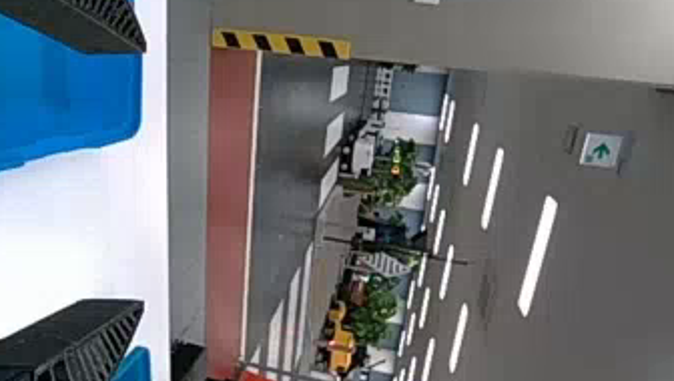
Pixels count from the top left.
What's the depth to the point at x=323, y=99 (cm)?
648.2 centimeters
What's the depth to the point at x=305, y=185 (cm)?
603.8 centimeters
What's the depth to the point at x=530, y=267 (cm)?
459.5 centimeters
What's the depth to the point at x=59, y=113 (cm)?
43.2 centimeters
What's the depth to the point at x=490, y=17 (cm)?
217.1 centimeters
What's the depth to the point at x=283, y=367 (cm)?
626.6 centimeters
